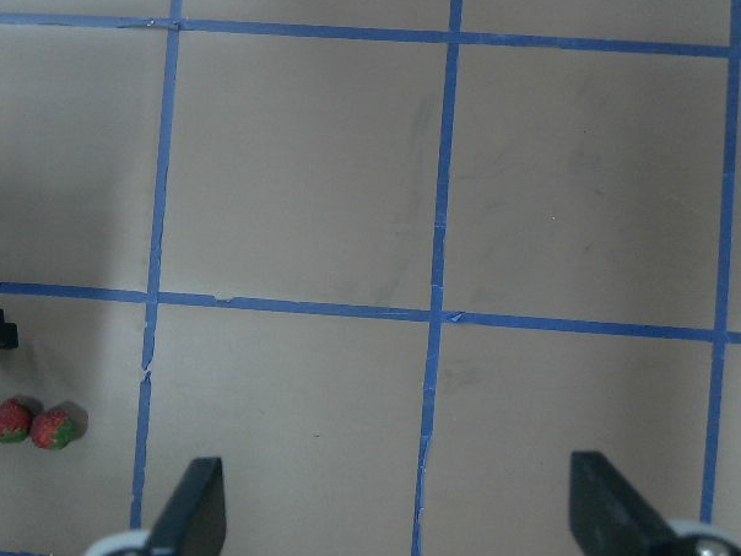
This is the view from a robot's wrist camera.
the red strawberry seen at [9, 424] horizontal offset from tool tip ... left by 30 centimeters
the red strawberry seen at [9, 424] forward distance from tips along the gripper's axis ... 30 centimeters
